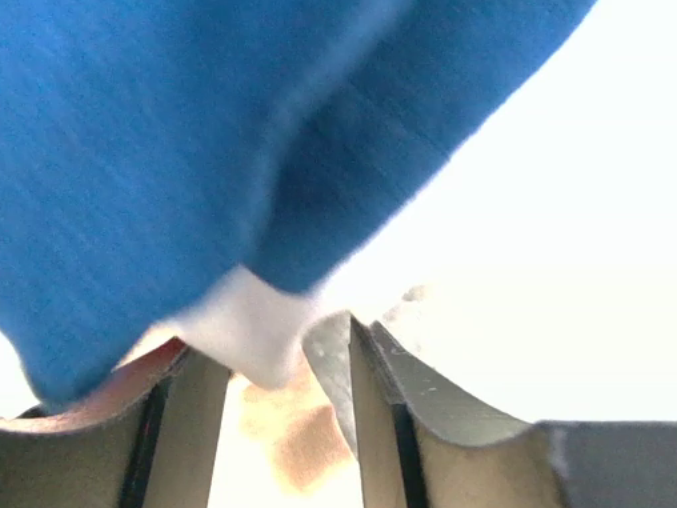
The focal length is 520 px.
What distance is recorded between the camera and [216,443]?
124 millimetres

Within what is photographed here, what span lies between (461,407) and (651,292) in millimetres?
122

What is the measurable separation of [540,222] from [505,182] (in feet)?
0.055

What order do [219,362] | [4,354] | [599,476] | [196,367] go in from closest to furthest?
[599,476] < [196,367] < [219,362] < [4,354]

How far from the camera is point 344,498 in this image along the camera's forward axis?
0.564 ft

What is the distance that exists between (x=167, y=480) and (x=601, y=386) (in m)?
0.147

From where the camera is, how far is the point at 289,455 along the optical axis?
167 mm

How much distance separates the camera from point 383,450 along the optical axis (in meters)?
0.080

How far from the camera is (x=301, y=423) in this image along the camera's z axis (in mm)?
166

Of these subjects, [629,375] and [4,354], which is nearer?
[4,354]

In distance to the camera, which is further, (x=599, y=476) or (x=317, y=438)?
(x=317, y=438)

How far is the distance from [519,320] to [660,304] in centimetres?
4.7

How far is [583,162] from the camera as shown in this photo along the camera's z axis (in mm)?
161

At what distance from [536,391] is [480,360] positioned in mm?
22

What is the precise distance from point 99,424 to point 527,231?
137 mm

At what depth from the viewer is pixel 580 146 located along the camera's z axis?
6.32 inches

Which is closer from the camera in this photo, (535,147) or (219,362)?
(219,362)

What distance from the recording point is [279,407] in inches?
6.44

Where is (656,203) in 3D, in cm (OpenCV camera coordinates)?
(9.9, -1.6, 16.6)

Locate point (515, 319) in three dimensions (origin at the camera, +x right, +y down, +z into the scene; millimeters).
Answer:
(56, 21, 168)

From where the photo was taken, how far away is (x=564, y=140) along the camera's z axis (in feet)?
0.524

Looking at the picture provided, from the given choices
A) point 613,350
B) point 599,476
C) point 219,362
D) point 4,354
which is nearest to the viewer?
point 599,476

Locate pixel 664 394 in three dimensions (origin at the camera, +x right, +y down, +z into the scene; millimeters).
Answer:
(109, 47, 178)
